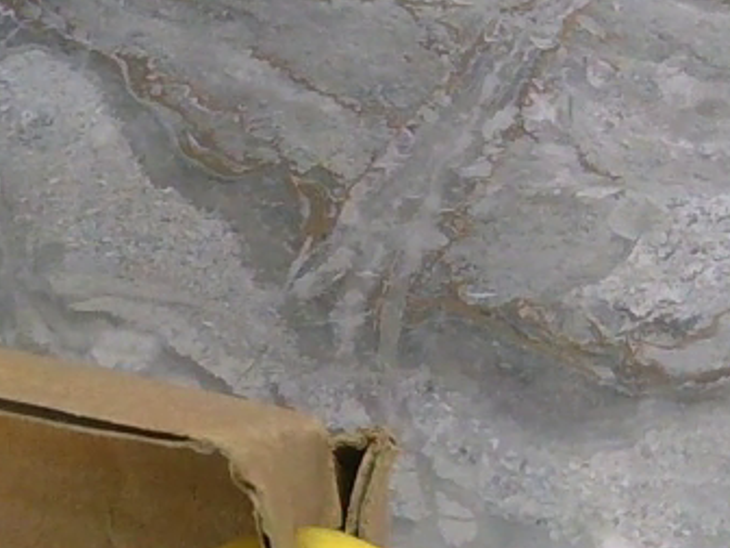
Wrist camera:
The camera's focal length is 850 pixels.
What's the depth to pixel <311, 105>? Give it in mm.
The depth is 332 millimeters.
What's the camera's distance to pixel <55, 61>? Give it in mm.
Pixel <55, 61> sits about 347 millimeters away.
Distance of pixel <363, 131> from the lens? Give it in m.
0.326 meters from the camera.
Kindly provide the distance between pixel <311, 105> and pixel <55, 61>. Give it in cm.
Looks like 11.3 centimeters.
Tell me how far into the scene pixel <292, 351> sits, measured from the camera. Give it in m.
Depth: 0.290 meters.
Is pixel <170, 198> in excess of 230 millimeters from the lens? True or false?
true
